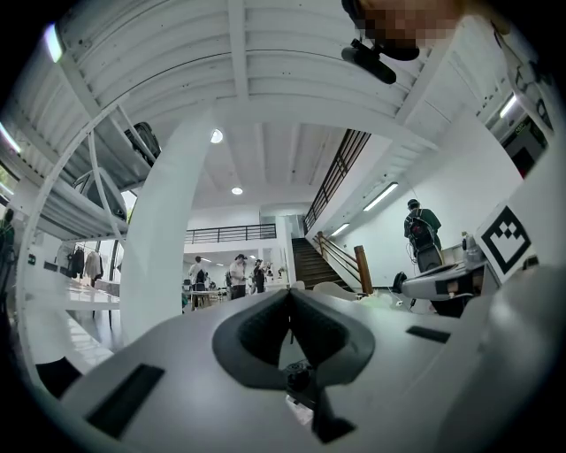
Operator: Between pixel (367, 182) and pixel (219, 205), which is at greater depth?
[1] pixel (367, 182)
[2] pixel (219, 205)
Robot: 2
Operator: Which one is more distant from the lens: pixel (228, 135) or pixel (266, 211)?
[1] pixel (266, 211)
[2] pixel (228, 135)
Robot: 1
Operator: Is pixel (181, 286) at a shallower depth than pixel (378, 180)?
[1] No
[2] Yes
Robot: 2
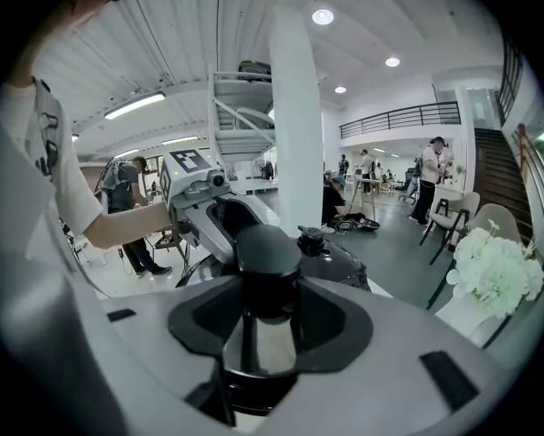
Operator: Between pixel (346, 228) and pixel (226, 102), which is at greater depth?
[1] pixel (226, 102)
[2] pixel (346, 228)
Robot: 2
Operator: Which one is more distant from the lens: pixel (383, 255) or pixel (163, 244)?
[1] pixel (383, 255)
[2] pixel (163, 244)
Robot: 2
Operator: Is pixel (196, 163) at a shallower depth than pixel (387, 217)?
[1] No
[2] Yes
Robot: 2
